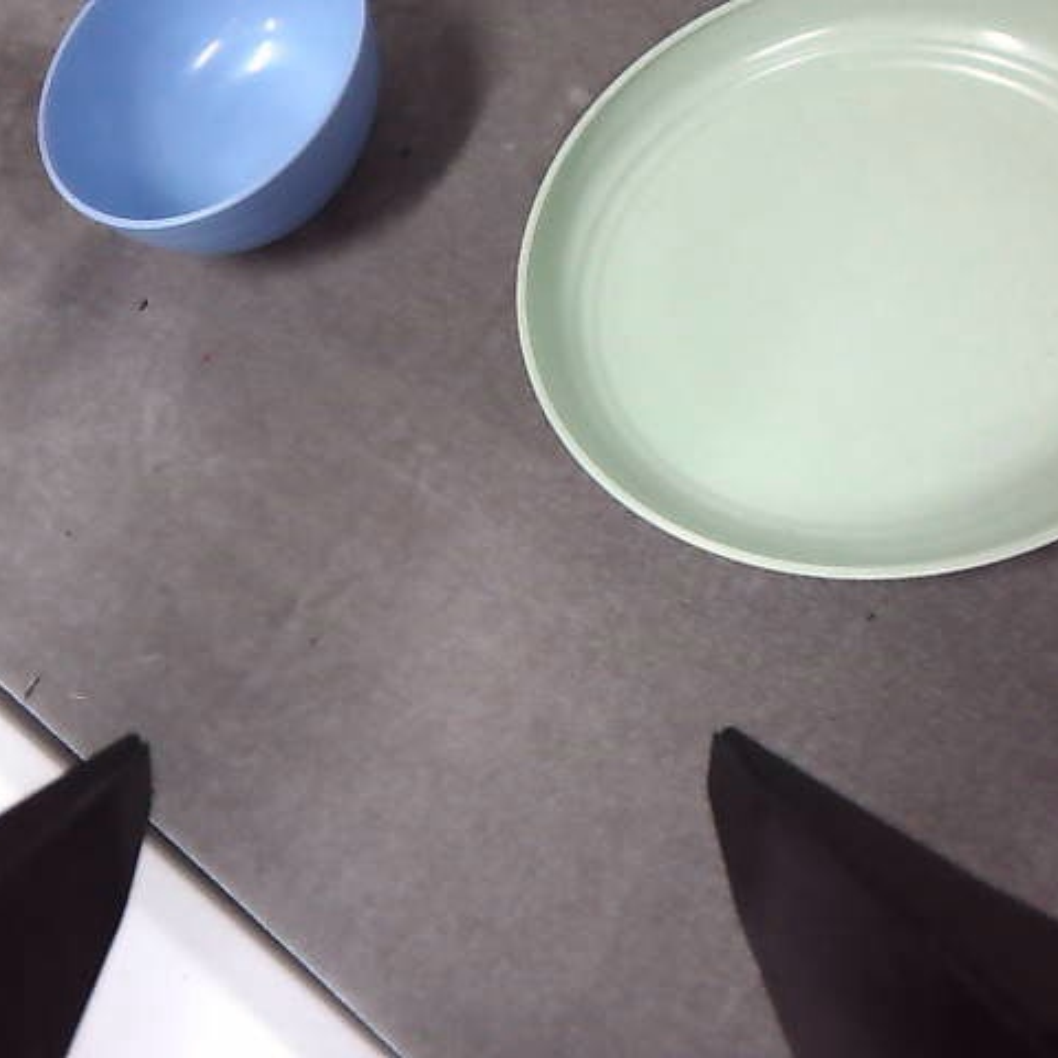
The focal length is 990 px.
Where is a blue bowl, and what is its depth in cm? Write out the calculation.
Position in the image: (203, 122)
Endpoints: (40, 126), (369, 126)
Size in the image = 369 - 40 = 329 px
Actual size ≈ 12.7 cm
Distance from the camera = focal length · actual size / size in the image = 990 · 12.7 / 329 = 38.2 cm
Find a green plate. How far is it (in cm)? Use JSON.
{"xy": [821, 252], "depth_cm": 31.3}
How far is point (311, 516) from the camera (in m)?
0.350
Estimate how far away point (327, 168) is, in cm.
34.9
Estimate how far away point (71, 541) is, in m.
0.384
